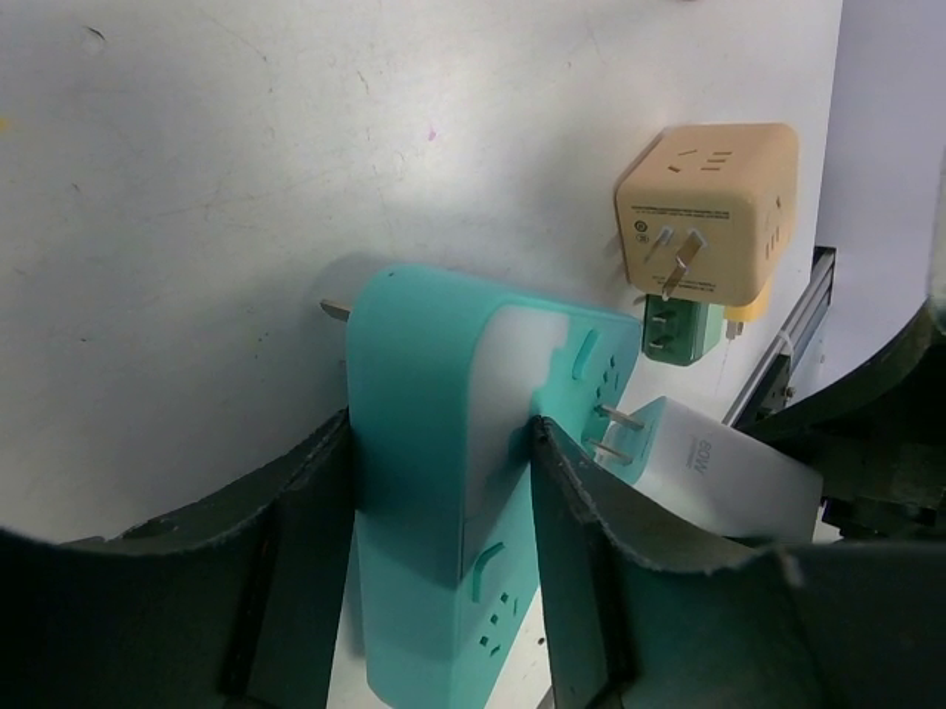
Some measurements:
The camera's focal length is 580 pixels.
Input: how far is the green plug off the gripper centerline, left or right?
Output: 4.2 inches right.
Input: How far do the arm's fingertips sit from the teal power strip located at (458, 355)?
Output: 1.6 inches.
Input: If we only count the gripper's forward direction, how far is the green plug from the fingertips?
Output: 4.3 inches.
